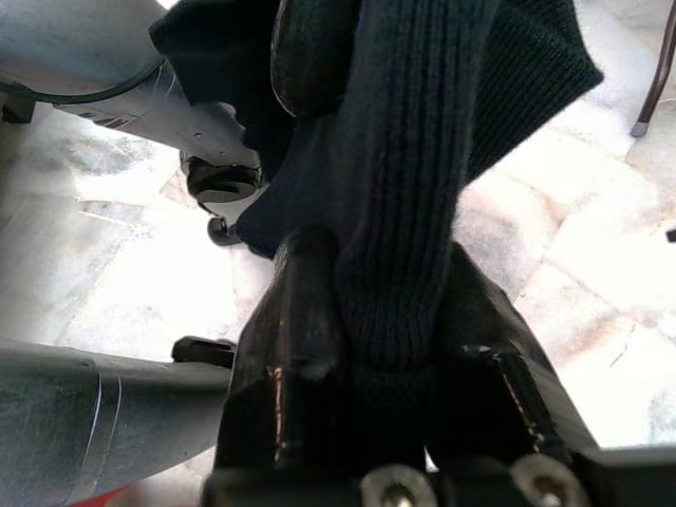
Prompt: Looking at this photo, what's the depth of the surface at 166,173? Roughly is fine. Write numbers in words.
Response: eight hundred eighty-five millimetres

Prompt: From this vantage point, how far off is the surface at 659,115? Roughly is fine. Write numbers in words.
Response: eight hundred forty-six millimetres

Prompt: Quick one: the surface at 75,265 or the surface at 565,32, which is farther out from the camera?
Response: the surface at 75,265

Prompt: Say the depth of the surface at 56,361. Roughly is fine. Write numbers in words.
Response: two hundred twenty-three millimetres

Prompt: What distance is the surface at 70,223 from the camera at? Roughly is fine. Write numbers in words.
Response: eight hundred seventy-one millimetres

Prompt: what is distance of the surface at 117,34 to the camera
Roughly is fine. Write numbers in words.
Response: two hundred forty-eight millimetres

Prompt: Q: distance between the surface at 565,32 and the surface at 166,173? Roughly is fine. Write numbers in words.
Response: nine hundred twelve millimetres

